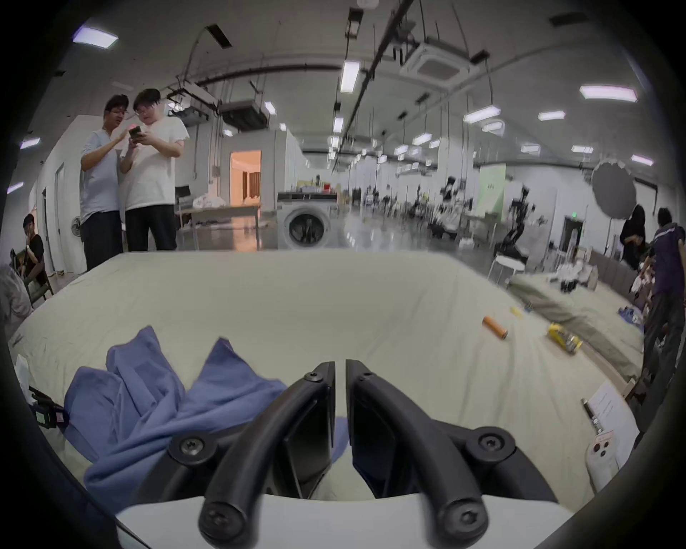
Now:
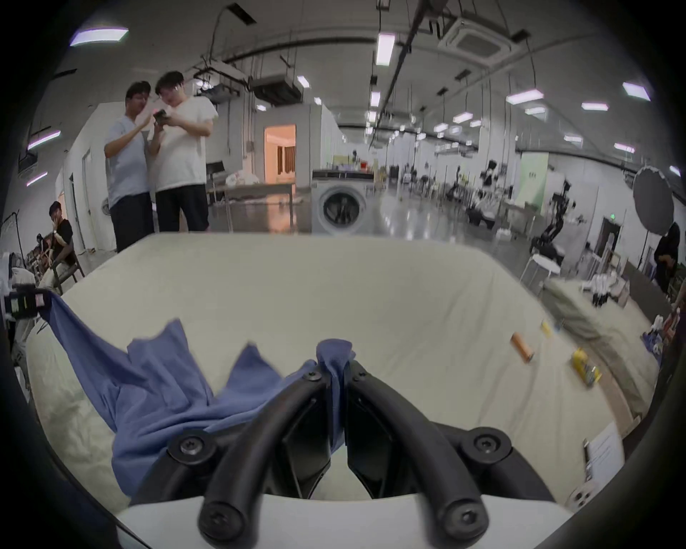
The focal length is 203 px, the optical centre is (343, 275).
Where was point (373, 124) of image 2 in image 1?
[336, 149]
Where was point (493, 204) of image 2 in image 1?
[454, 217]
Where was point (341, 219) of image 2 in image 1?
[306, 239]
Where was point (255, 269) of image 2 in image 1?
[226, 280]
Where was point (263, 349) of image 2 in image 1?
[235, 346]
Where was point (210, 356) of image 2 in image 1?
[184, 358]
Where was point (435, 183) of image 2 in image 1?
[397, 202]
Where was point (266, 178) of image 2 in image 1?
[232, 203]
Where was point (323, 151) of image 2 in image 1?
[287, 176]
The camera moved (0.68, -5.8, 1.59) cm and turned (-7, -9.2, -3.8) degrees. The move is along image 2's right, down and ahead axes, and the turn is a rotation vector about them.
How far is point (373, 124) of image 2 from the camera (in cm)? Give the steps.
Same point in image 1: (336, 149)
Lens distortion: too large to triangulate
Depth ≈ 577.8 cm
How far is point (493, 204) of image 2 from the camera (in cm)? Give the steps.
Same point in image 1: (454, 217)
Lens distortion: too large to triangulate
Depth ≈ 382.4 cm
